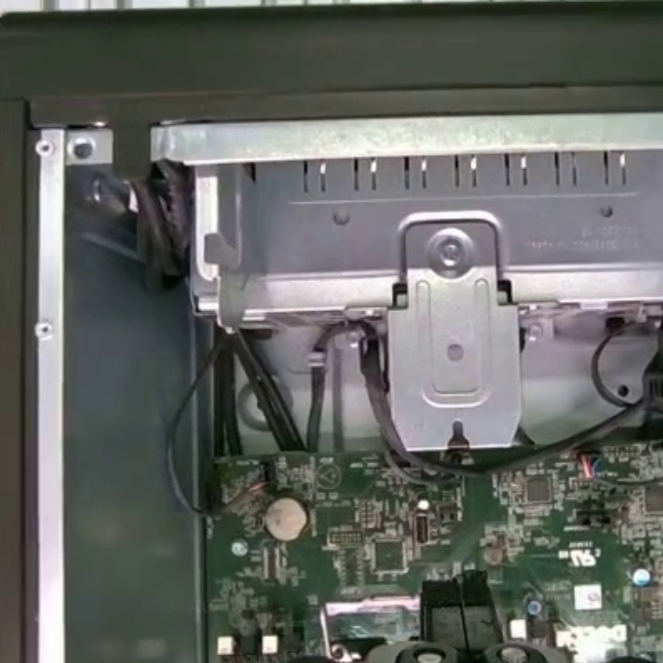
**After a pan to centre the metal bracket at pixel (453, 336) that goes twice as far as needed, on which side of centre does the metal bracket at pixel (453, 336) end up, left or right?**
Left

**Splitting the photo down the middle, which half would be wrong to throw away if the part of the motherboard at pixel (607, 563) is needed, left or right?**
Right

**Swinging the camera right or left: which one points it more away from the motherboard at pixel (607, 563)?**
Left

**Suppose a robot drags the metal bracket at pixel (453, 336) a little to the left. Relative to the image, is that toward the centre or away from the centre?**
Toward the centre

